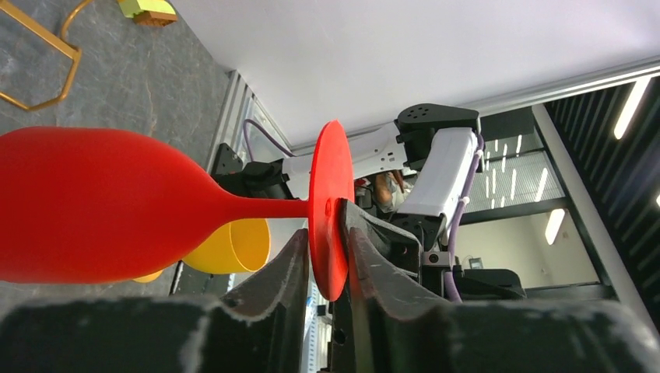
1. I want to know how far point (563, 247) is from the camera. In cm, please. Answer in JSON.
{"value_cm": 371.6}
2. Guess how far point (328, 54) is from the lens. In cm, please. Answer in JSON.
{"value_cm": 72.9}
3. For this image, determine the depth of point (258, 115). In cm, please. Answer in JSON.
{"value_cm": 81.5}
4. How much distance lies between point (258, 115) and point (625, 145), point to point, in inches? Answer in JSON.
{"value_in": 142.5}
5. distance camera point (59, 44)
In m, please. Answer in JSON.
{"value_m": 0.338}
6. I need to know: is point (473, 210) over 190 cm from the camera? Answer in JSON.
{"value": true}
